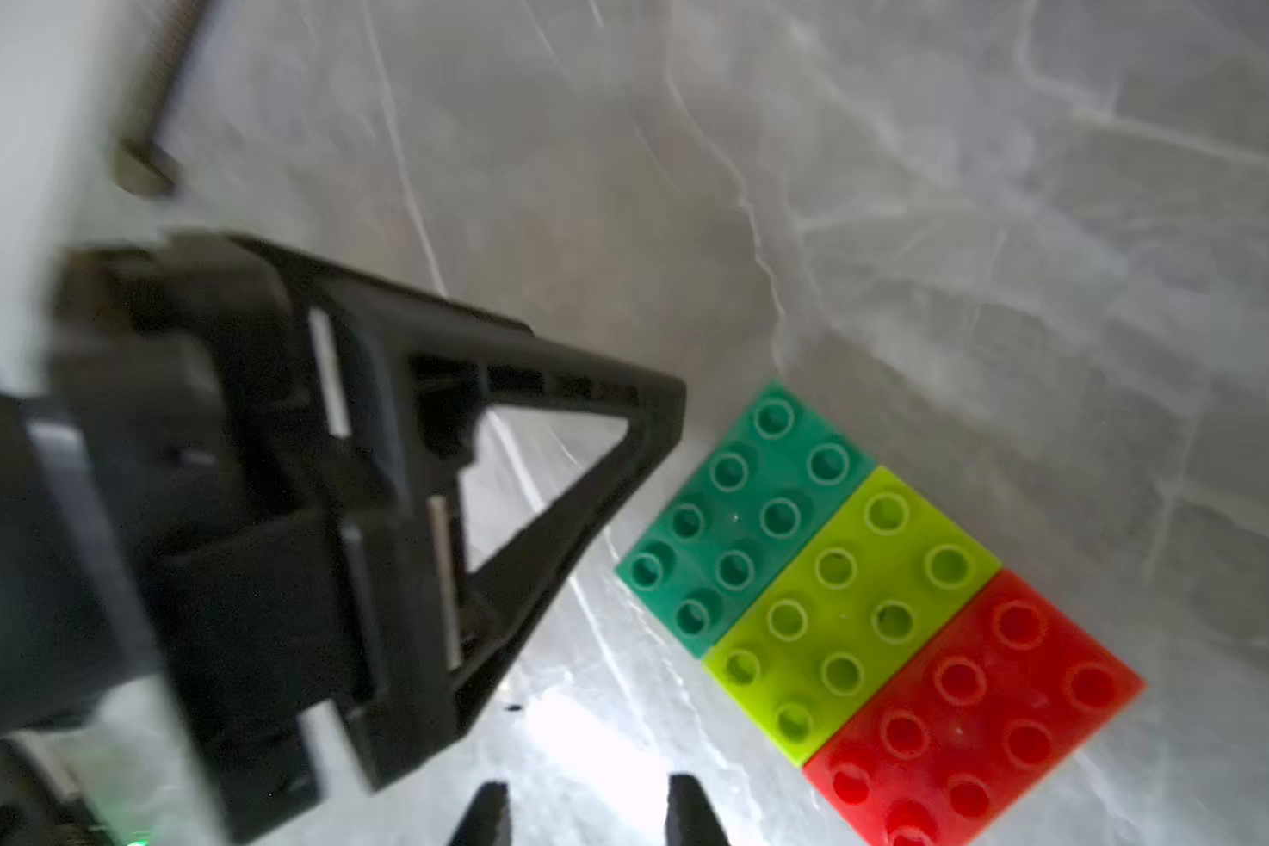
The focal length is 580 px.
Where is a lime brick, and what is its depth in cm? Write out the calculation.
Pixel: (883, 576)
Edges: (750, 715), (942, 514)
Span in pixels = √((942 - 750)² + (715 - 514)²) = 278 px
Physical span ≈ 6.2 cm
Distance = focal length × physical span / span in pixels = 580 × 6.2 / 278 = 12.9 cm
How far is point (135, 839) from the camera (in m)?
0.29
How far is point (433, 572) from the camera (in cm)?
7.8
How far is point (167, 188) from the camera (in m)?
0.30
